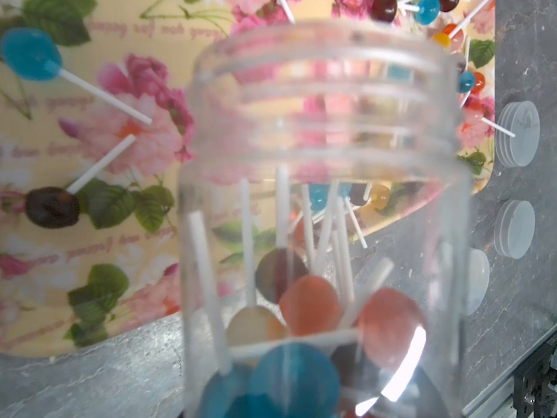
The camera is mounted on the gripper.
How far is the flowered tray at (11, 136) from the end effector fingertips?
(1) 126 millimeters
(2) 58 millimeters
(1) 126 millimeters
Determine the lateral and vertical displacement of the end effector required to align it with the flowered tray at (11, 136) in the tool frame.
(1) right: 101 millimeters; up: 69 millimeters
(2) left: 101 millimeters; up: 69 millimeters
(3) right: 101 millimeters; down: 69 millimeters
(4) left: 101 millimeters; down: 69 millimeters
(2) left: 101 millimeters; up: 69 millimeters
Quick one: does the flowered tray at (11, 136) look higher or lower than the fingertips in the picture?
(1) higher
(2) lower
(1) higher
